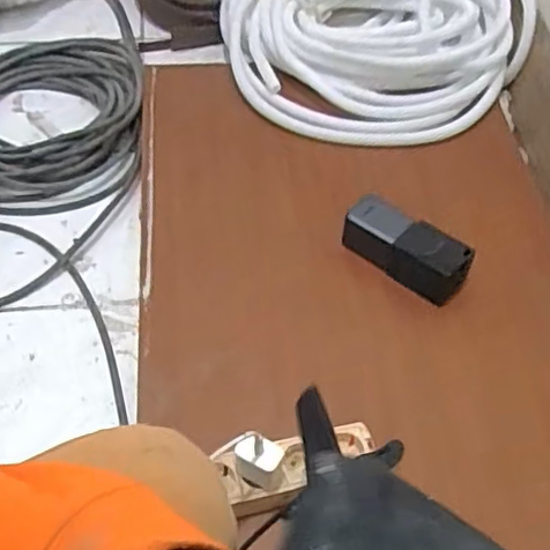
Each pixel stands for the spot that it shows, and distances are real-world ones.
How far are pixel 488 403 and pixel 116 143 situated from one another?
25.98 inches

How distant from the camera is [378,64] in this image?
1.116m

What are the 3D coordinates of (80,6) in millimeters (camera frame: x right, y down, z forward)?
(-382, -514, 1418)

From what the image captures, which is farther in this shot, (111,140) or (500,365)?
(111,140)

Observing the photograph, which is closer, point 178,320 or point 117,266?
point 178,320

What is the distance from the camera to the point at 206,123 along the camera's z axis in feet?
3.703

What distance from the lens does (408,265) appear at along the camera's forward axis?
83.6 cm

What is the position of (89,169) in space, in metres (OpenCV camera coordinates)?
(-0.277, -0.152, 1.047)

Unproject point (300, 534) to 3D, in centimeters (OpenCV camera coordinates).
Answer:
(0.7, 6.6, 16.8)

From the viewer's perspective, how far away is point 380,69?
1113 millimetres

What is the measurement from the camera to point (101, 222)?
1.006 m

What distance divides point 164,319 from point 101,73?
577 mm

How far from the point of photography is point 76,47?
124.7 cm

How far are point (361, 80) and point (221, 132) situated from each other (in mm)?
227

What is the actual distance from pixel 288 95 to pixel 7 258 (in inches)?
19.07

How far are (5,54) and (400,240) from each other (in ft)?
2.666

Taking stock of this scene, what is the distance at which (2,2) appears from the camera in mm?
1342

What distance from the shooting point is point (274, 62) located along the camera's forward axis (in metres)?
1.155

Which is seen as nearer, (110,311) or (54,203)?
(110,311)

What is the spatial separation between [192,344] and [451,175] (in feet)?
1.516

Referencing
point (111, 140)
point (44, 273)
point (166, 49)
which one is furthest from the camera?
point (166, 49)

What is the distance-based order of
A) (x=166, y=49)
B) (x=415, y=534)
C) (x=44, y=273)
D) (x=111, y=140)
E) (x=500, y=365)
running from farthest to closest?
1. (x=166, y=49)
2. (x=111, y=140)
3. (x=44, y=273)
4. (x=500, y=365)
5. (x=415, y=534)

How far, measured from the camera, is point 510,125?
1135 mm
